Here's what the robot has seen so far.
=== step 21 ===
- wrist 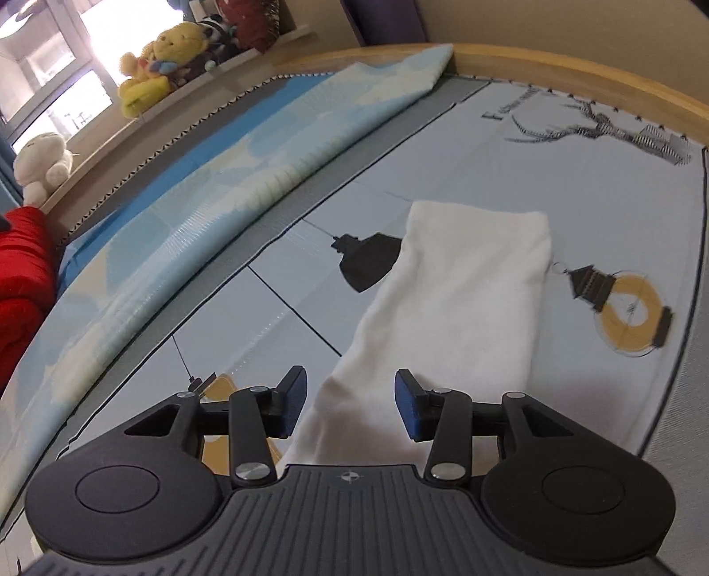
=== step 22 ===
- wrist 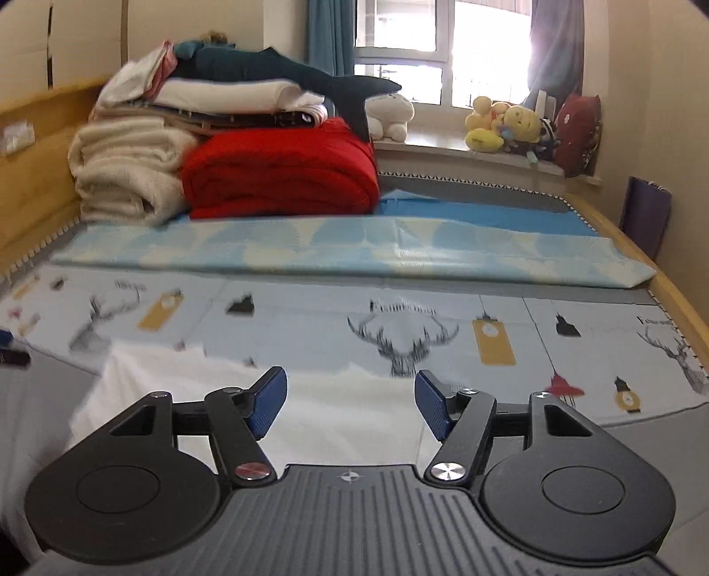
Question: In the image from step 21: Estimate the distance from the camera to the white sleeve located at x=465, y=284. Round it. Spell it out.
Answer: Eight inches.

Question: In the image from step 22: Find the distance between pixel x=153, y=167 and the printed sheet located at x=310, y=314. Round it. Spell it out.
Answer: Thirty-one inches.

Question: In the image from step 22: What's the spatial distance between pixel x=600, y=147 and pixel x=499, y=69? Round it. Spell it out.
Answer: Forty inches.

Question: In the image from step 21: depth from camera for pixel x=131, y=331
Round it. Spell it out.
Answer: Eleven inches.

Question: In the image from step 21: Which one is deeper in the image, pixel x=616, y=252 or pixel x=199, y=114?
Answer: Pixel x=199, y=114.

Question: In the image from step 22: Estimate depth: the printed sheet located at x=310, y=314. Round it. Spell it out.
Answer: Twenty-three inches.

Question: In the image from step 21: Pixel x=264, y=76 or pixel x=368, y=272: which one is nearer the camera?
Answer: Pixel x=368, y=272.

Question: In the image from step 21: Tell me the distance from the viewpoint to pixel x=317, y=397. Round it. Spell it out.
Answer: Seven inches.

